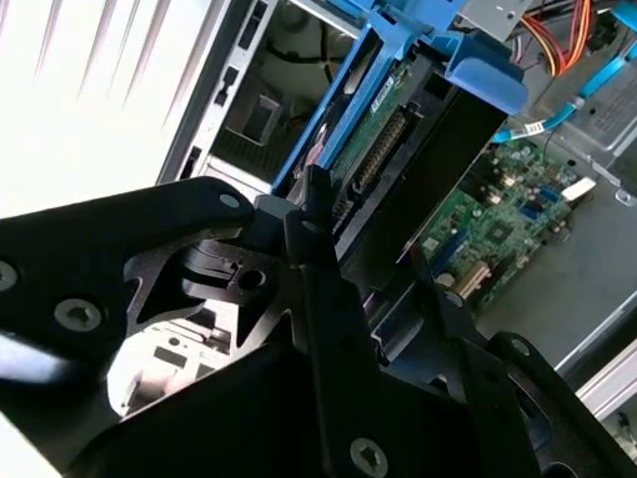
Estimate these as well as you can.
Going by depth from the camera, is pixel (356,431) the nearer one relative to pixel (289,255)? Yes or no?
Yes
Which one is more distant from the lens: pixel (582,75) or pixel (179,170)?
My answer is pixel (582,75).
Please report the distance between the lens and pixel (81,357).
Approximately 6.5 cm.
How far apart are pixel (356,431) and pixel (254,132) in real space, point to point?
It's about 26.3 cm.
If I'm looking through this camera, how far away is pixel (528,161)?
46.4 cm or so.
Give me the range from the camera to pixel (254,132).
About 31.0 cm from the camera.
